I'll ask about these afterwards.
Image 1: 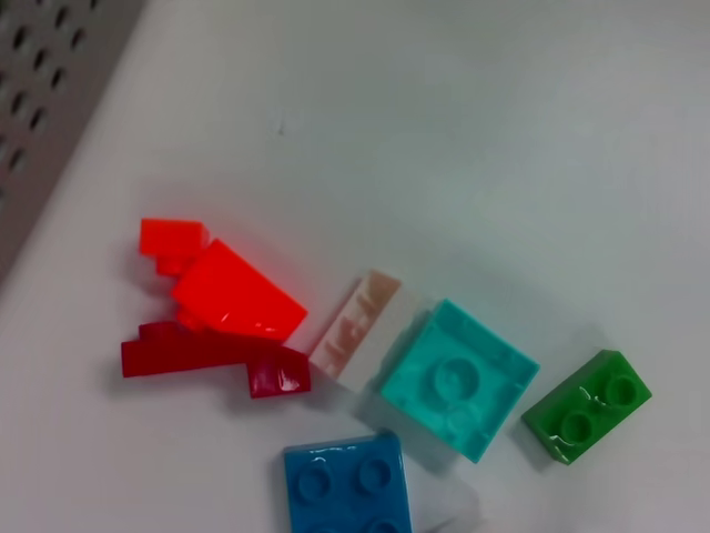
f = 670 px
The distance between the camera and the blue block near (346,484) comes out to 178 millimeters.
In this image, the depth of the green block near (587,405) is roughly 186 millimeters.
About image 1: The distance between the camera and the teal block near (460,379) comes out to 184 millimeters.
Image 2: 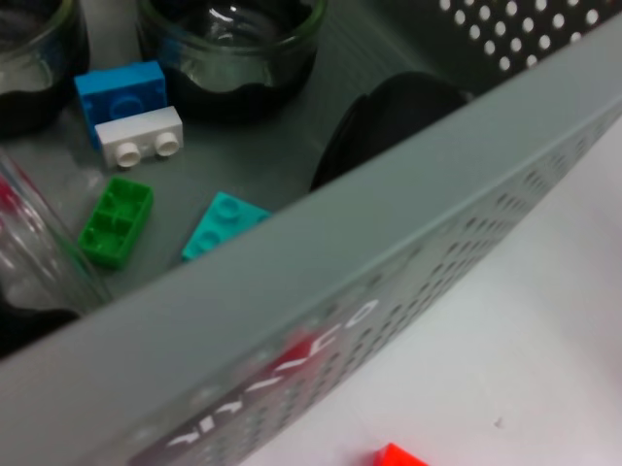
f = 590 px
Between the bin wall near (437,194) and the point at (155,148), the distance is 193 millimeters.
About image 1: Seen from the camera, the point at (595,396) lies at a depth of 187 millimeters.
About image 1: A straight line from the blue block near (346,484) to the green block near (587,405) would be 69 millimeters long.
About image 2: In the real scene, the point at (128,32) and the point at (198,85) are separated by 70 millimeters, point to point.
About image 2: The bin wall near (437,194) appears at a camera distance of 63 millimeters.
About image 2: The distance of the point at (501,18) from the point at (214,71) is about 121 millimeters.
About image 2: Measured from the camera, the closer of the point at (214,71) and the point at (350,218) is the point at (350,218).
